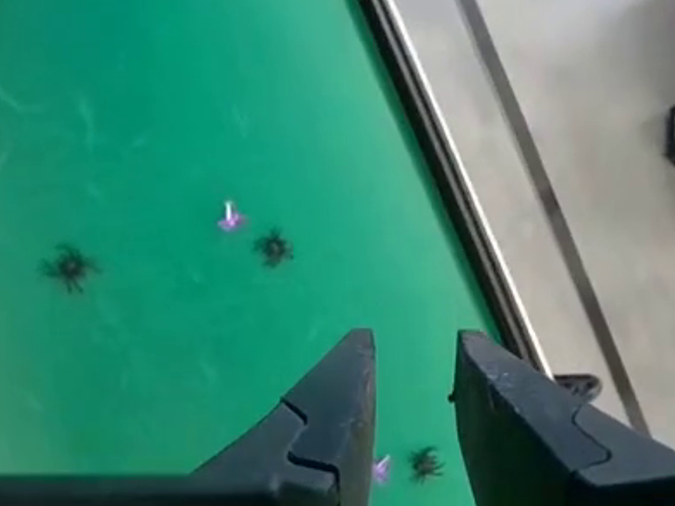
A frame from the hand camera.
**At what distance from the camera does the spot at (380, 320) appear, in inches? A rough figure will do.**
About 19 inches.

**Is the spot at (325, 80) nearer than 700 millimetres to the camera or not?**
Yes.

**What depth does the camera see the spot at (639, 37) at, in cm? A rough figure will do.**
About 223 centimetres.

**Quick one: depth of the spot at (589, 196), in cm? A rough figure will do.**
About 188 centimetres.

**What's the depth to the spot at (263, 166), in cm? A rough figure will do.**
About 46 centimetres.

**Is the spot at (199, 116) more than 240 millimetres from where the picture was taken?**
Yes.

